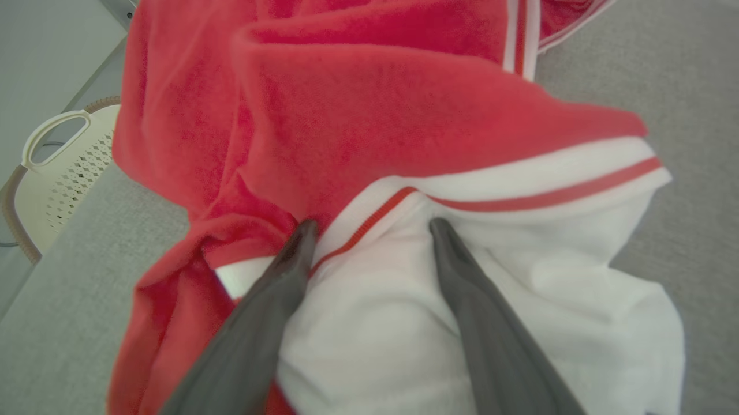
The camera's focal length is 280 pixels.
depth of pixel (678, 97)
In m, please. 0.101 metres
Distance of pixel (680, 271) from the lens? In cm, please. 8.3 centimetres
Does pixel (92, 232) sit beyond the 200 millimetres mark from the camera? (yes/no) No
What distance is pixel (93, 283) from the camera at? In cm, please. 9.9 centimetres
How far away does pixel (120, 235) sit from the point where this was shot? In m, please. 0.105 metres
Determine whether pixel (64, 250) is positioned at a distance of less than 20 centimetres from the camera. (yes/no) Yes
